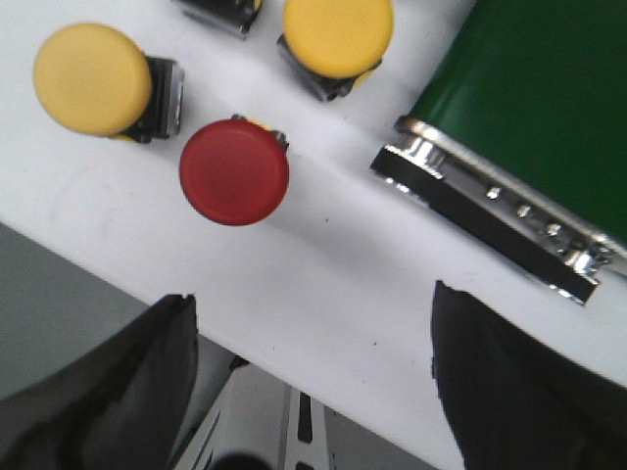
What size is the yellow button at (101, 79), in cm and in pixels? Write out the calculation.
Actual span ≈ 3.8 cm
Endpoints: (34, 79), (150, 79)
Span in pixels = 150 - 34 = 116 px
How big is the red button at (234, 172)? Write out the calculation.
Actual span ≈ 3.8 cm
Endpoints: (179, 172), (288, 172)
Span in pixels = 288 - 179 = 109 px
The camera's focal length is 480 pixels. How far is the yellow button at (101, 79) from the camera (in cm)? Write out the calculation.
Distance from the camera = focal length × actual span / span in pixels = 480 × 3.8 / 116 = 15.7 cm
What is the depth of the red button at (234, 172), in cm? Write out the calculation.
Distance from the camera = focal length × actual span / span in pixels = 480 × 3.8 / 109 = 16.7 cm
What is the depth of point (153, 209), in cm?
24.2
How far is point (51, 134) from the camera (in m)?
0.24
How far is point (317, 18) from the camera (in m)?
0.17
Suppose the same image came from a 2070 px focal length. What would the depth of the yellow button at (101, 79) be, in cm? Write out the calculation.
Distance from the camera = focal length × actual span / span in pixels = 2070 × 3.8 / 116 = 67.8 cm
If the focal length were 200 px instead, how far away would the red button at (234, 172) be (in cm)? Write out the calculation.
Distance from the camera = focal length × actual span / span in pixels = 200 × 3.8 / 109 = 7.0 cm
